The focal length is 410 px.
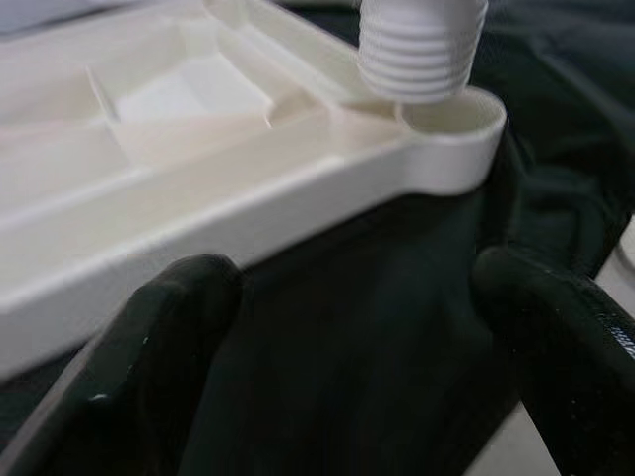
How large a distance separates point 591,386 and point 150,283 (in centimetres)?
7.8

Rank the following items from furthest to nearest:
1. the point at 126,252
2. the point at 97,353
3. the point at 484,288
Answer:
the point at 126,252 → the point at 484,288 → the point at 97,353

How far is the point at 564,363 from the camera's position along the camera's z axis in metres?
0.070

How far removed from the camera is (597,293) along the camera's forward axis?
0.067m

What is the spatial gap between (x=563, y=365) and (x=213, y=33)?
11.48 inches

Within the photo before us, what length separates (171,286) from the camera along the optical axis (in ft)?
0.240

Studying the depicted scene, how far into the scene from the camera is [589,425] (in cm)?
6.5

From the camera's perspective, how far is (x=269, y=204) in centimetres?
13.7

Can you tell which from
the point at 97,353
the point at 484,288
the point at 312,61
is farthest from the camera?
the point at 312,61

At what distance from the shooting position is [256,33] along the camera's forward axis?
0.268m

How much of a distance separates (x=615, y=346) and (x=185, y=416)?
0.071 metres

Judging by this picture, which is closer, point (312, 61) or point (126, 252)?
point (126, 252)

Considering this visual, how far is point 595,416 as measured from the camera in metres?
0.063

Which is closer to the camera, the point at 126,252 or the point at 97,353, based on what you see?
the point at 97,353

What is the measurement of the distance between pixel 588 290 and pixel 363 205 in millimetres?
103

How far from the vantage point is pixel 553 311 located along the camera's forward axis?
0.228ft

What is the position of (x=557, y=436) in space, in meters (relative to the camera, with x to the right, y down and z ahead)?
(0.041, 0.034, 0.071)

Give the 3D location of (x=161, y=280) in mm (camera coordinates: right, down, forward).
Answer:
(-32, 8, 79)

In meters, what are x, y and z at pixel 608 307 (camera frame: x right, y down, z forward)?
(0.045, 0.011, 0.064)

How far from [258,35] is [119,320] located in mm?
249

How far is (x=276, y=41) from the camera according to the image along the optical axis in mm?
256

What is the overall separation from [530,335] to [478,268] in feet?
0.072

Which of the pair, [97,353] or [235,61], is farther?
[235,61]
